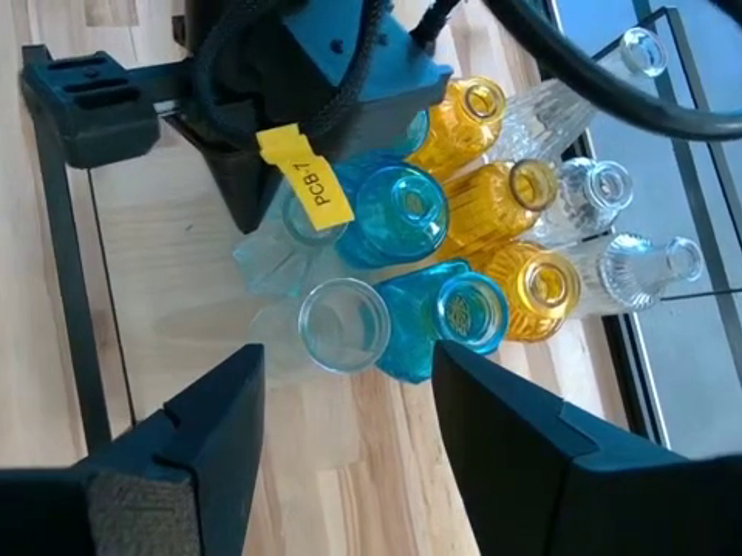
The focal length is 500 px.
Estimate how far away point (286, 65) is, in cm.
17.4
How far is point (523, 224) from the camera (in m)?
0.333
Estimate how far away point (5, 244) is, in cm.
38.8
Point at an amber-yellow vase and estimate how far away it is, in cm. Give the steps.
Position in the image: (535, 275)
Opposite edges: (514, 242), (554, 331)
Span in pixels = √((554 - 514)² + (331 - 242)²) = 98 px
Actual span ≈ 6.5 cm
Depth = focal length · actual span / span in pixels = 500 · 6.5 / 98 = 33.2 cm
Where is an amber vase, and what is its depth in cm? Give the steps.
Position in the image: (501, 198)
Opposite edges: (476, 171), (506, 240)
Span in pixels = √((506 - 476)² + (240 - 171)²) = 75 px
Actual span ≈ 5.2 cm
Depth = focal length · actual span / span in pixels = 500 · 5.2 / 75 = 34.7 cm
